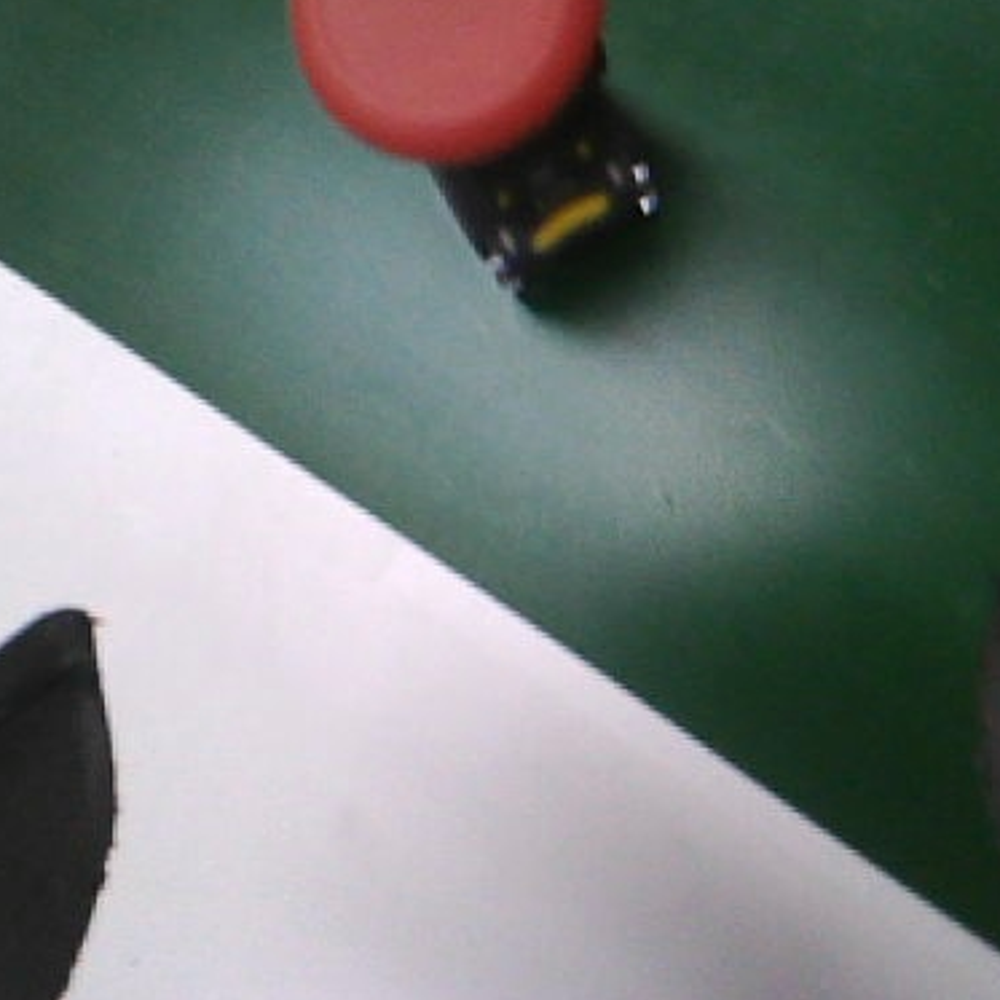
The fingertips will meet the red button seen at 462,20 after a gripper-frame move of 11 millimeters left, 52 millimeters up and 53 millimeters forward.
